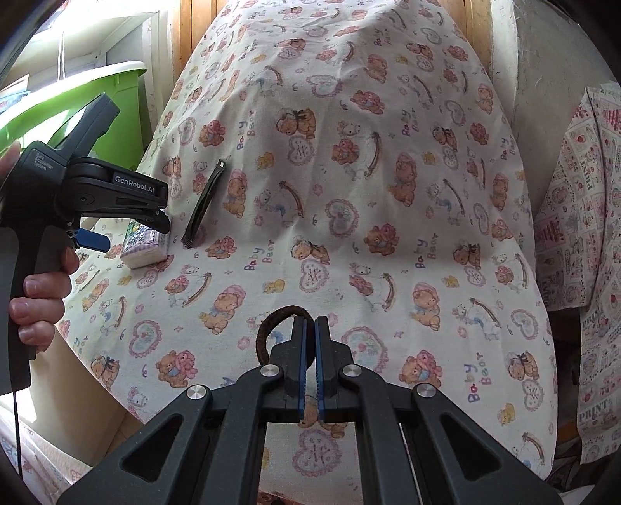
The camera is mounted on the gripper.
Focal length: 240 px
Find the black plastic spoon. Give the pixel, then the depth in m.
I can't see the black plastic spoon here.
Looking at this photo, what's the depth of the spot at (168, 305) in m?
Approx. 0.179 m
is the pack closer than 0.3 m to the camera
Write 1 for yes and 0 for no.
1
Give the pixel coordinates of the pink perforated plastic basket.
I don't see a pink perforated plastic basket.
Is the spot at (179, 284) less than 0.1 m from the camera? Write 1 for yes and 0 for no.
0
